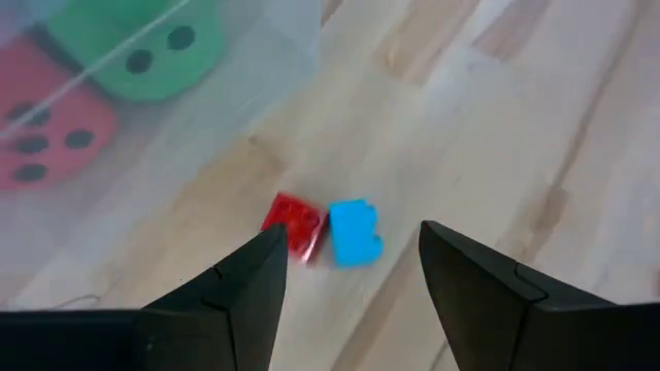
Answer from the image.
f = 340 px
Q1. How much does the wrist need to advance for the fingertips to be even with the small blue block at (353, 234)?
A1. 5.7cm along the approach axis.

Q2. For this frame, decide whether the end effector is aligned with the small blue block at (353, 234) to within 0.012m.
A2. no

